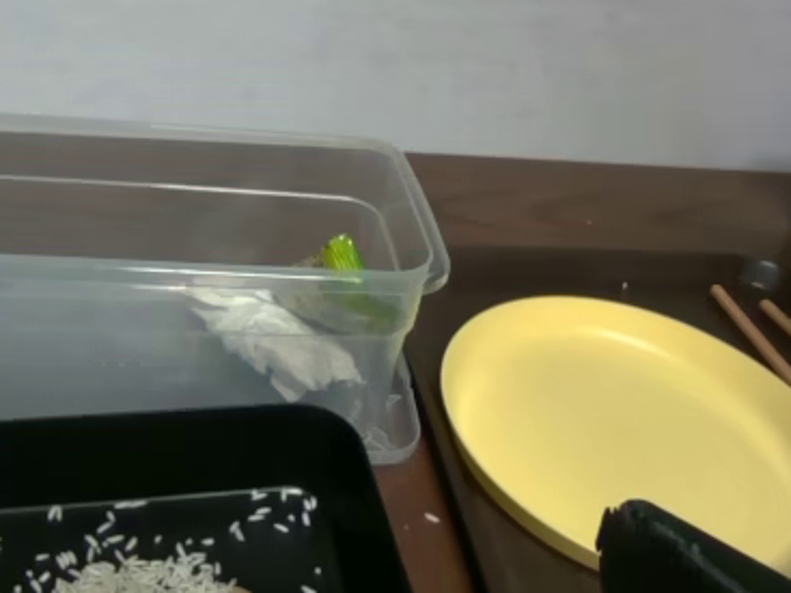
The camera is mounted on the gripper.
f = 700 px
gripper advance to level with the pale yellow plate at (613, 410) (centimetres):
21.9
sideways move to the pale yellow plate at (613, 410) (centimetres; count left as positive):
-16.0
